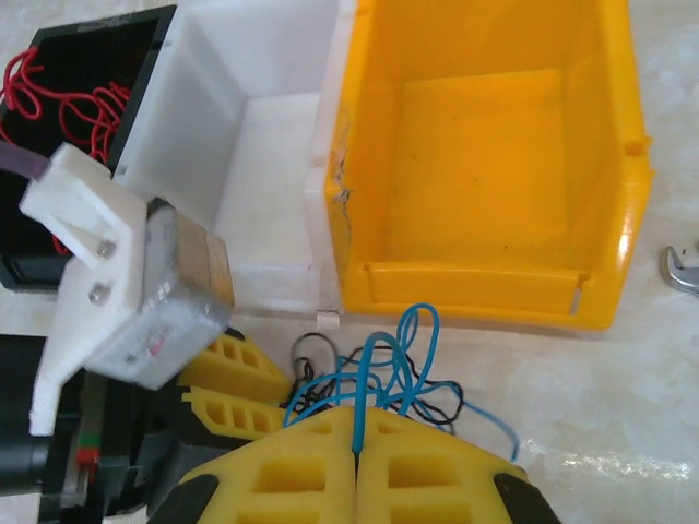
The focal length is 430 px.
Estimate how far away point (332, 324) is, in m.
0.230
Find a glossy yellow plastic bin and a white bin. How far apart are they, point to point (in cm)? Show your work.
Glossy yellow plastic bin: pixel (488, 182), depth ≈ 24.8 cm
White bin: pixel (232, 135), depth ≈ 31.5 cm
Difference across the image ≈ 17.4 cm
Depth difference = 31.5 - 24.8 = 6.7 cm
Distance = sqrt(difference across the image^2 + depth difference^2) = sqrt(17.4^2 + 6.7^2) = 18.6 cm
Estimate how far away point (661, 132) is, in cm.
23.4
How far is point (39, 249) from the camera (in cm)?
29.9
